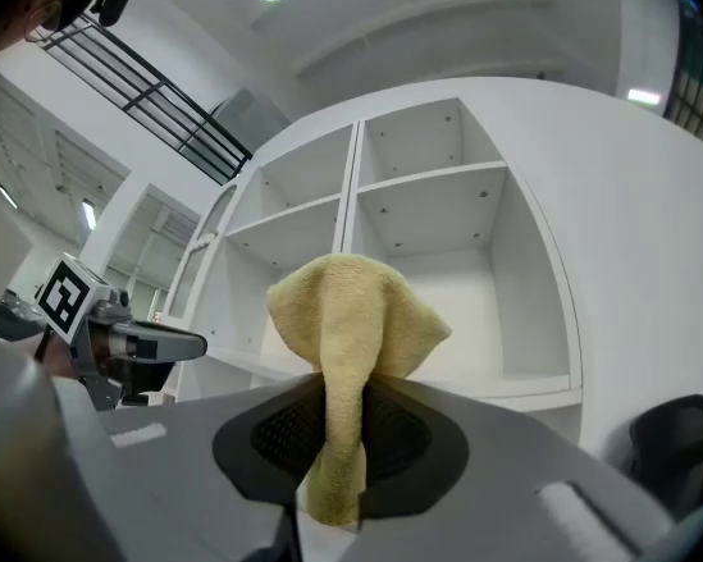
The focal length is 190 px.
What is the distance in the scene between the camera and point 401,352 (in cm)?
10.6

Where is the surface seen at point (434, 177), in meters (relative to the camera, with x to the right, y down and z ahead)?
(0.134, -0.167, 0.276)

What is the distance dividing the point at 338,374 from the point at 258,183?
29.32 inches

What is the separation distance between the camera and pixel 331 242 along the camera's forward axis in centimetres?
48.9

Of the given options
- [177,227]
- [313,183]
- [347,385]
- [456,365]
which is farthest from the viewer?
[177,227]

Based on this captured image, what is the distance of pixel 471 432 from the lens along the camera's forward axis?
0.042m

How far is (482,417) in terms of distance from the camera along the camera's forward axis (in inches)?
1.89

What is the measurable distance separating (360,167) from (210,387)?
652 mm

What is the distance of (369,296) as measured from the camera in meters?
0.095

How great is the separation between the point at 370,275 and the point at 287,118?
401.5 cm

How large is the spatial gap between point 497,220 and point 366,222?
0.263 m

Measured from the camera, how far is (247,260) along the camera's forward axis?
0.575m

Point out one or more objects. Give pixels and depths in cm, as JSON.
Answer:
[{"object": "cloth", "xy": [354, 329], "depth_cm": 9.3}]

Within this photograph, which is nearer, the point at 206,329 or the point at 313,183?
the point at 206,329

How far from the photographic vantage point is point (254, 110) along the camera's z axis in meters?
2.443

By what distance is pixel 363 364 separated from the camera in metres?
0.092

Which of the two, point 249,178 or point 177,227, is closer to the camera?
point 249,178

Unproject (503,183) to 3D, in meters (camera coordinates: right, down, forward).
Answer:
(0.253, -0.161, 0.252)
